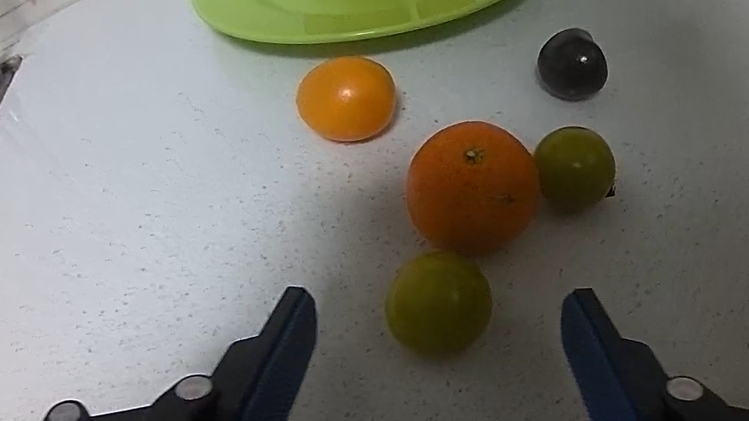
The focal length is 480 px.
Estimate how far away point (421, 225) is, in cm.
13.6
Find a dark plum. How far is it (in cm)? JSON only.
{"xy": [571, 65], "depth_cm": 17.8}
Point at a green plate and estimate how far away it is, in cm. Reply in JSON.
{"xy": [259, 6], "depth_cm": 23.5}
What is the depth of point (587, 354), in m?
0.090
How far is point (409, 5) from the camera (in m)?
0.231
